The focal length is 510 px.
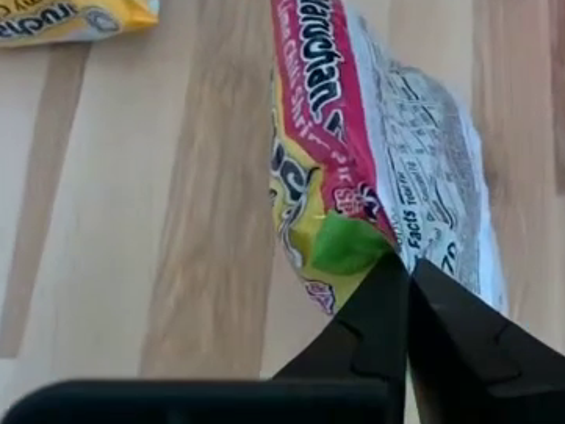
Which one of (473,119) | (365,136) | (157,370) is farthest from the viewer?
(473,119)

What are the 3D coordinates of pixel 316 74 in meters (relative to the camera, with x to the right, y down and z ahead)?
(0.008, -0.031, 0.113)

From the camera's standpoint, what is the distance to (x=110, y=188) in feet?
0.739

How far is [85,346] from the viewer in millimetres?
211

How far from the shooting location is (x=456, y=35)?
24.6 cm

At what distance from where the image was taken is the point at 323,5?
122mm

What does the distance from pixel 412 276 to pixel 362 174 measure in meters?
0.023

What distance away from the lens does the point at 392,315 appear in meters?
0.075

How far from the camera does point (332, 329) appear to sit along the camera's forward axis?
0.236 feet

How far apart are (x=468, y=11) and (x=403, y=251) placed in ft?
0.668

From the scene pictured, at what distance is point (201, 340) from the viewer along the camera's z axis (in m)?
0.212

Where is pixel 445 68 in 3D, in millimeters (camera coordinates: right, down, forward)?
(81, -72, 242)

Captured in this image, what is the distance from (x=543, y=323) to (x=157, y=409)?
0.222 metres

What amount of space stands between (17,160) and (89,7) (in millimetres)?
71

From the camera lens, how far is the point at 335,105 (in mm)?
109

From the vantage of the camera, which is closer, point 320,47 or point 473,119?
point 320,47

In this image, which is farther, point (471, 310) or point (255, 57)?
point (255, 57)

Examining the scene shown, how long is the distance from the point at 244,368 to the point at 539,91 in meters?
0.192

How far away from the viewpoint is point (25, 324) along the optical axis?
0.213m

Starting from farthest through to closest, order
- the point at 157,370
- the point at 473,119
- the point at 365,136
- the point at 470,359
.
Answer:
the point at 473,119, the point at 157,370, the point at 365,136, the point at 470,359

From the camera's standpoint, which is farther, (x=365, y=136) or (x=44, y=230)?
(x=44, y=230)

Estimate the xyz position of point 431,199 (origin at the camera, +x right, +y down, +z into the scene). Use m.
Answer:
(0.036, -0.003, 0.119)

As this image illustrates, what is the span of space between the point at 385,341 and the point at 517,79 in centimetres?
22.2
